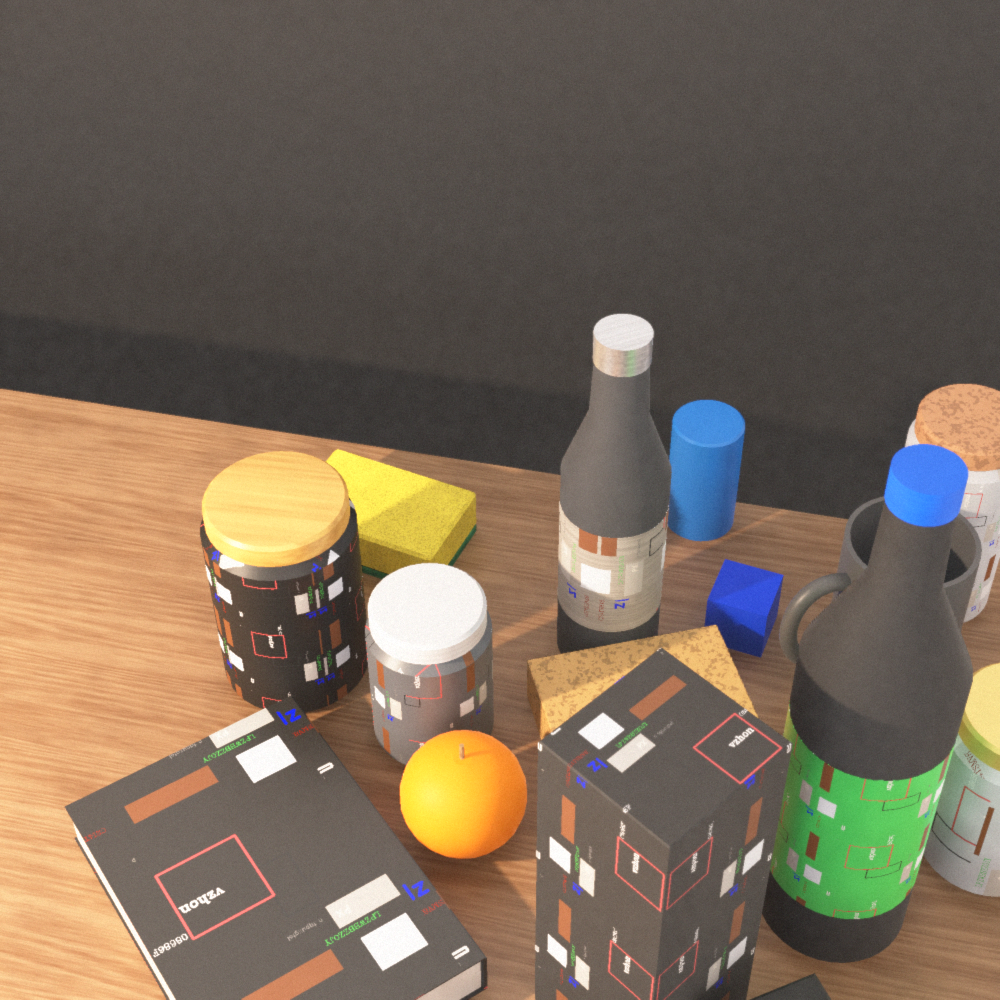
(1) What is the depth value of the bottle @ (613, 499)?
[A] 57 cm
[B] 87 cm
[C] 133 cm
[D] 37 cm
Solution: B
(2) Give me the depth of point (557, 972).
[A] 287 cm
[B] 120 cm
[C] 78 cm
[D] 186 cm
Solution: C
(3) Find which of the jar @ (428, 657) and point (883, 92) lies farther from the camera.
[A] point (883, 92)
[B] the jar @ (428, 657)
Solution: A
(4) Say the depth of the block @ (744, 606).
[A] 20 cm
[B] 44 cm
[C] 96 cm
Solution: C
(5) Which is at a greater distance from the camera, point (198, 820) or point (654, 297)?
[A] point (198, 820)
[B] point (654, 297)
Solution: B
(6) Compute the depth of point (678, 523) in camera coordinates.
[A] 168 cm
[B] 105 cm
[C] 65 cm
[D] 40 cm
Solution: B
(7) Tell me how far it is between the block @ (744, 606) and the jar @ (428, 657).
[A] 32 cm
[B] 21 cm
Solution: B
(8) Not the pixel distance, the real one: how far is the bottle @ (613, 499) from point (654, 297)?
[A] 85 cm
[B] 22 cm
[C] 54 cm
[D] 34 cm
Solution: C
